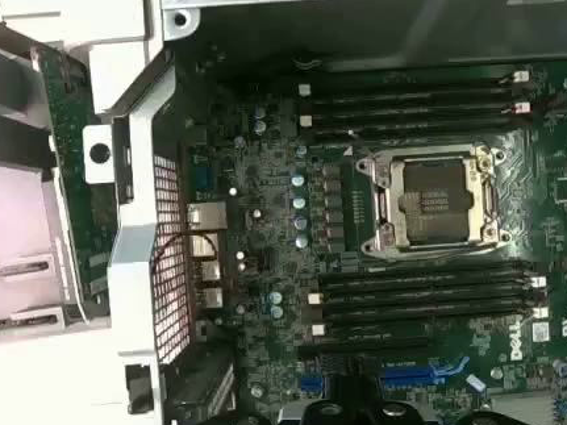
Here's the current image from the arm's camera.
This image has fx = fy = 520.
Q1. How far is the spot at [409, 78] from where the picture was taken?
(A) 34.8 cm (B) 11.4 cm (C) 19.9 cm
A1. (A)

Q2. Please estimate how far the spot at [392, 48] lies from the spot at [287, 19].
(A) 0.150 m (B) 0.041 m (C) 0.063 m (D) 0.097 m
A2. (D)

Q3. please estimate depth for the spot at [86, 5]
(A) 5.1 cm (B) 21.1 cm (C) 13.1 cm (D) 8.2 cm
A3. (B)

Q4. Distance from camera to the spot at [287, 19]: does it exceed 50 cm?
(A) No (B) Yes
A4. (A)

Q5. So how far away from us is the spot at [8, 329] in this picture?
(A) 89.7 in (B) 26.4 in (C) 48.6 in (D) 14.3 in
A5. (D)

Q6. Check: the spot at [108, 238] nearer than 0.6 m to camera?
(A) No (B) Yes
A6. (B)

